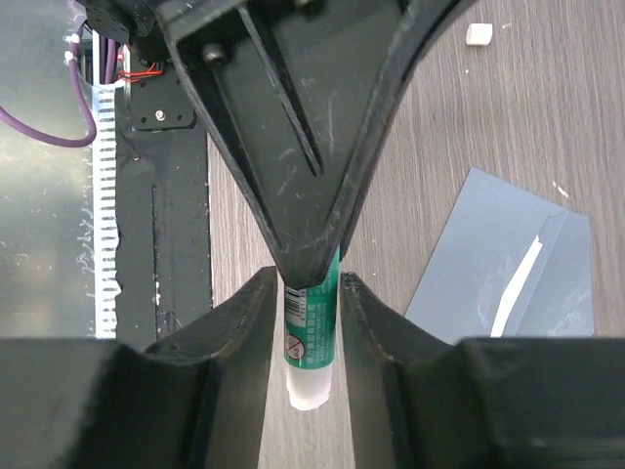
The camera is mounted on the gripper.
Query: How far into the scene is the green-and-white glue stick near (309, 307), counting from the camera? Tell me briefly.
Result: Somewhere near 0.125 m.
